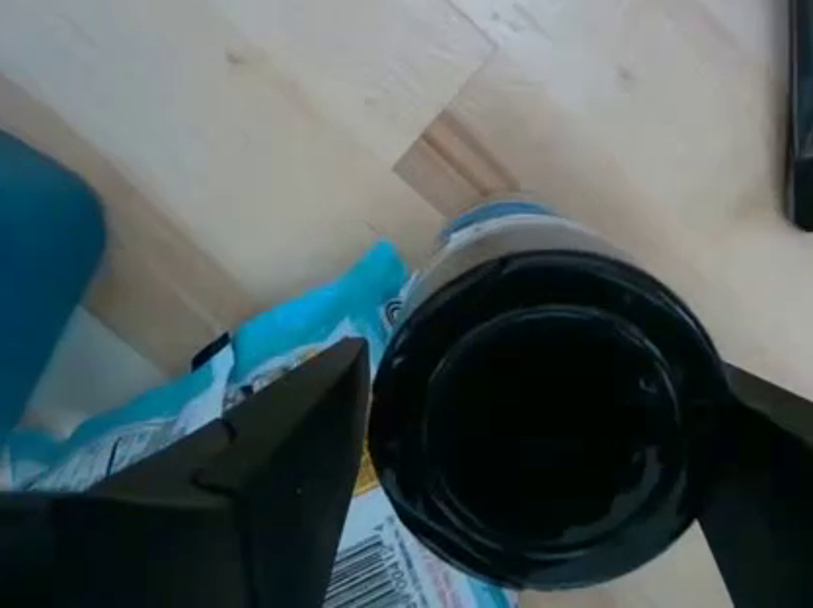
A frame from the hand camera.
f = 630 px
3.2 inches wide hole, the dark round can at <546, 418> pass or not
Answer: yes
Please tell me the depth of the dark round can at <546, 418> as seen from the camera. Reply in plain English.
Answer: I'd say 3.0 inches.
